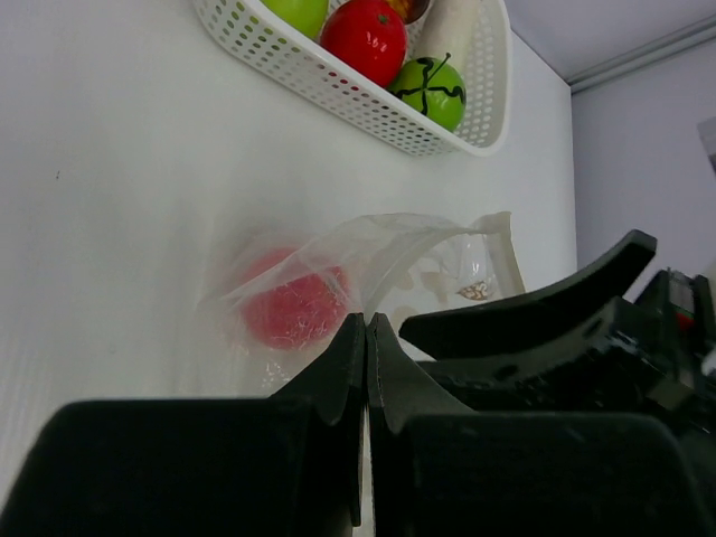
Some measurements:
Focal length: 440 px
Query: depth from camera for point (253, 176)
Result: 36.2 centimetres
Query: Next: depth of point (172, 350) minus depth of point (461, 331).
Result: 9.1 centimetres
Query: Please identify which of point (319, 213) and point (552, 346) is nearest the camera.
Result: Point (552, 346)
Query: How far back from point (83, 125) is point (352, 178) along the optical axis?
Result: 15.1 centimetres
